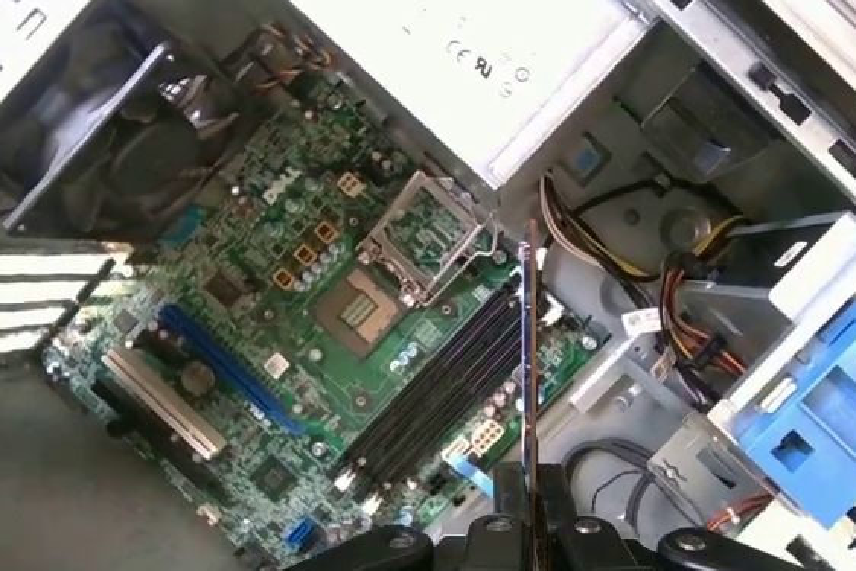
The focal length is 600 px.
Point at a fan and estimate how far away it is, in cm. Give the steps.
Pixel: (107, 157)
Edges: (28, 234), (190, 47)
Apparent span = sqrt((190 - 28)^2 + (234 - 47)^2) = 247 px
Actual span ≈ 9.2 cm
Distance from the camera = focal length * actual span / apparent span = 600 * 9.2 / 247 = 22.3 cm
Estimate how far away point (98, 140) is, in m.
0.217
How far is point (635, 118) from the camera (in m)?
0.348
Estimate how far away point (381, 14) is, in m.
0.206
